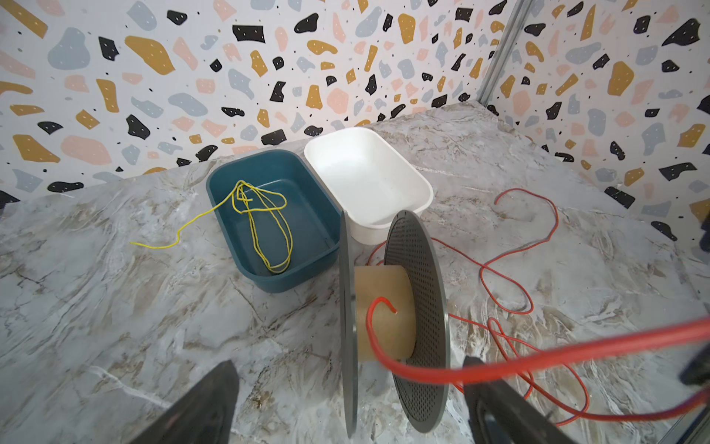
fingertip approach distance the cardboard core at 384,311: 10.8 cm
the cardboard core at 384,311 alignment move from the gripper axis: right by 3.2 cm; down by 6.9 cm
